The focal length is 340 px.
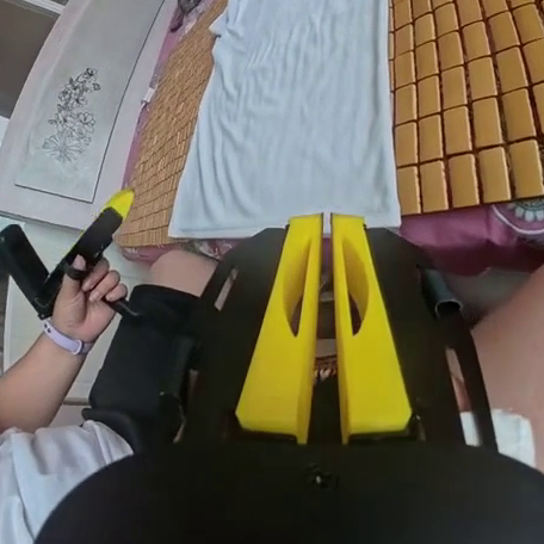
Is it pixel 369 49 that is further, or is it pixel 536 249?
pixel 369 49

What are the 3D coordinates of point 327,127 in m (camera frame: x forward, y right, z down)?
(0.306, 0.053, -0.142)

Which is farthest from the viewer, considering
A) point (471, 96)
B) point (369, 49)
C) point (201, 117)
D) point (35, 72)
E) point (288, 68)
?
point (35, 72)

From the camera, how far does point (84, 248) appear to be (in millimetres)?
359

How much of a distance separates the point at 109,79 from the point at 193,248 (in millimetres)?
1046

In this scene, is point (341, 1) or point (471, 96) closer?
point (471, 96)

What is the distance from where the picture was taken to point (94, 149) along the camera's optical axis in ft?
3.77

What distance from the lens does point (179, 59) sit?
93.8 cm

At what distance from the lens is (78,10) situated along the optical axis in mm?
1020

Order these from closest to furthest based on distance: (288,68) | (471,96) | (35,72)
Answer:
(471,96) < (288,68) < (35,72)

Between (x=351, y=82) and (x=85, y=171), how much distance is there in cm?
117.5

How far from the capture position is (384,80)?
0.818 ft

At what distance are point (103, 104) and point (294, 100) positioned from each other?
1.14 m

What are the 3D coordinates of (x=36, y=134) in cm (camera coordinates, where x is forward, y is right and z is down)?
(103.0, -90.2, -46.5)

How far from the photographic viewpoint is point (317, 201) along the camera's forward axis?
30.3cm

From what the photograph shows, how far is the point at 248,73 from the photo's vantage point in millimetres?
475

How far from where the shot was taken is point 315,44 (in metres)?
0.35

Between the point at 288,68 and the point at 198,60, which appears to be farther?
the point at 198,60

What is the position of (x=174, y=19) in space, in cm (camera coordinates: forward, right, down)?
(118.3, -47.2, -107.2)

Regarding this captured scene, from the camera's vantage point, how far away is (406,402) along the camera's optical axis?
0.06m

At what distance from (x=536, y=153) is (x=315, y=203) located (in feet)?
0.64

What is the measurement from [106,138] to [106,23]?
0.53 metres

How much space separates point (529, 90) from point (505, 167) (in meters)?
0.06
